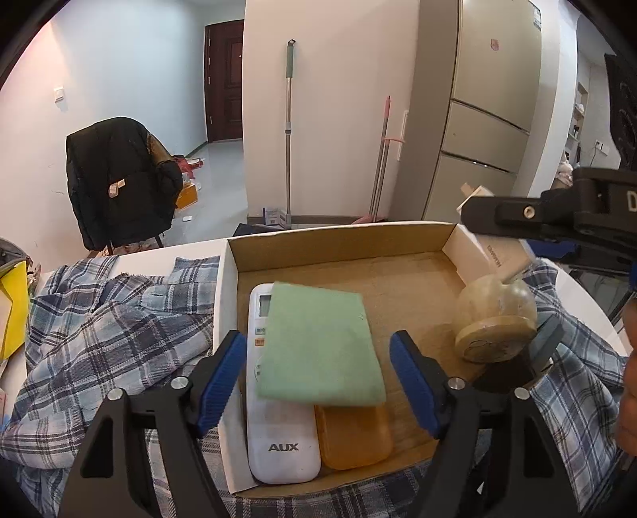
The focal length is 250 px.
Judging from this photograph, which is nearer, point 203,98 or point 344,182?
point 344,182

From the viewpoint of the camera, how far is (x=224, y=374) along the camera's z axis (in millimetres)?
84

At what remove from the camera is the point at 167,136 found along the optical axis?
218.0 centimetres

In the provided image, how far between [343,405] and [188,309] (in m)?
0.15

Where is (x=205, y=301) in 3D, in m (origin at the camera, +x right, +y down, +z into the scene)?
(-0.097, 0.028, 0.194)

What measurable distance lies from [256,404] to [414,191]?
1289 mm

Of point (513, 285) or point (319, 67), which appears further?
point (319, 67)

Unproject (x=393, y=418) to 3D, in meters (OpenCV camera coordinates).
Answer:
(0.049, 0.098, 0.134)

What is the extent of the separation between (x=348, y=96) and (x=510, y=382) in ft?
4.60

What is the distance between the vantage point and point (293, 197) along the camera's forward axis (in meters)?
1.49

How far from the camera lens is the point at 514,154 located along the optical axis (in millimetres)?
813

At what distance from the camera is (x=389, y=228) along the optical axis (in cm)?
22.3

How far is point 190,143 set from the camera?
2826mm

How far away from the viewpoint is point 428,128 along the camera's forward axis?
3.117ft

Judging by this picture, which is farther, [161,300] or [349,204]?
[349,204]

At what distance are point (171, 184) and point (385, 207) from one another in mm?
1301

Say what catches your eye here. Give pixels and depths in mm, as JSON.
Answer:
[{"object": "green pouch", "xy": [321, 344], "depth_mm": 144}, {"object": "cardboard box", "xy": [343, 239], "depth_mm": 219}, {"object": "white AUX remote", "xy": [278, 422], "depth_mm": 118}]

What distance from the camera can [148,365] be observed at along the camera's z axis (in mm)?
142
